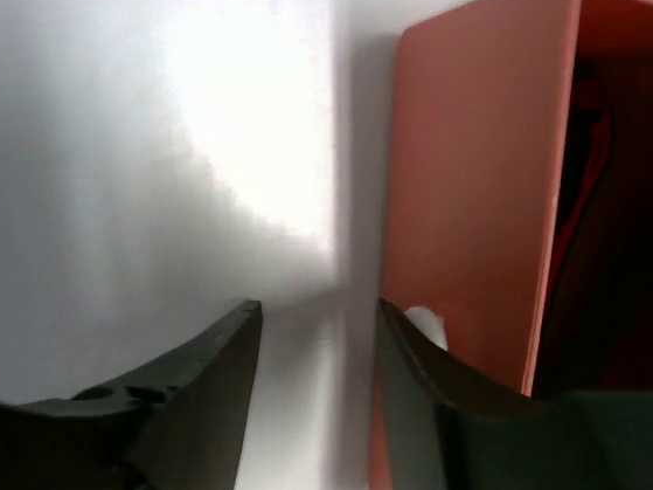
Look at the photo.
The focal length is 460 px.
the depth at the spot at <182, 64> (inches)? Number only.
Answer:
4.9
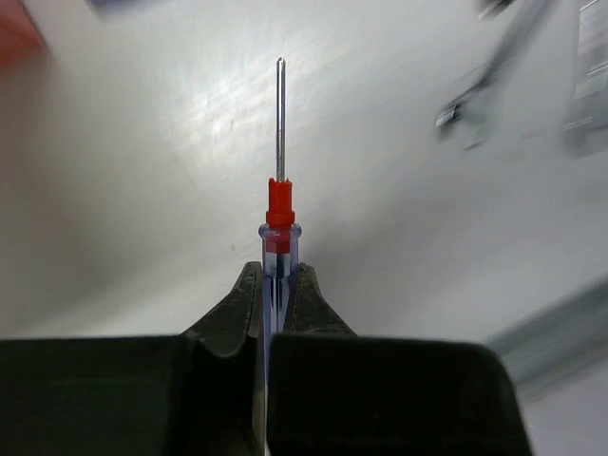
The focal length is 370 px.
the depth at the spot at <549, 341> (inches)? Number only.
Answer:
9.7
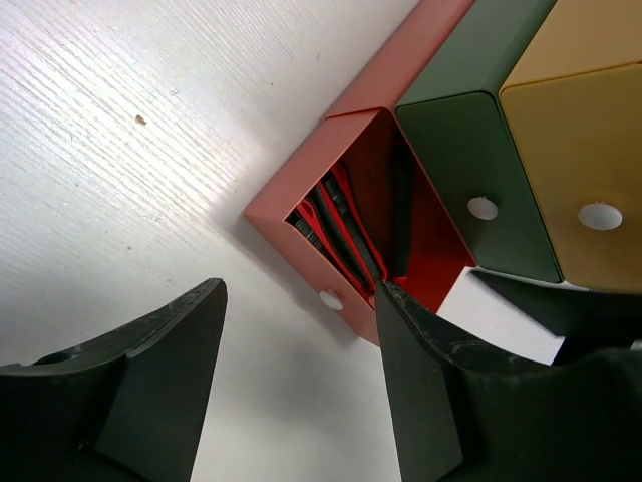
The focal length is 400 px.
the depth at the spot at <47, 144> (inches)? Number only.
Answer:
8.4
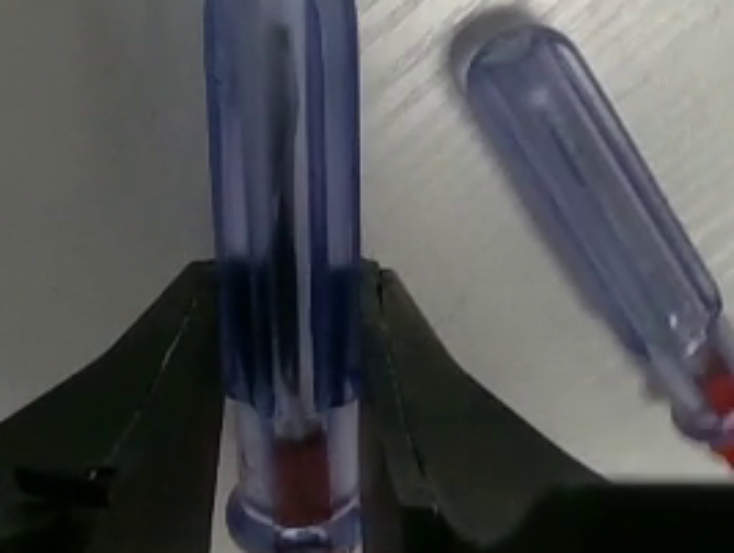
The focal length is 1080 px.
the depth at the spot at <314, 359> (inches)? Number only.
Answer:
5.5
